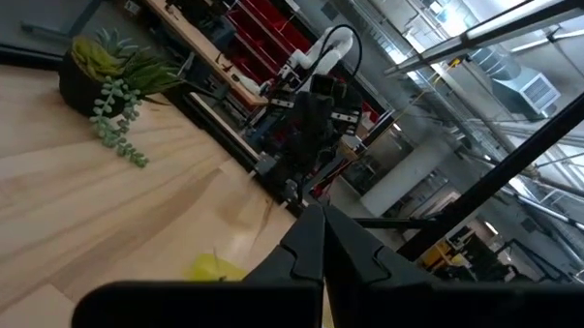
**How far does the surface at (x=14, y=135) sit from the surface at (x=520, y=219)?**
540 centimeters.

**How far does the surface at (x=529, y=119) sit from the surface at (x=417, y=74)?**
150 centimeters.

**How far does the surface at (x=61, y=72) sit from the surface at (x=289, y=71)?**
235 centimeters.

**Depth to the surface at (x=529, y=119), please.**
350 centimeters.

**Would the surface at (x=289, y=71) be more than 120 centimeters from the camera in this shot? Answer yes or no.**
Yes.

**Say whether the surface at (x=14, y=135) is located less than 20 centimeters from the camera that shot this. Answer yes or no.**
No.

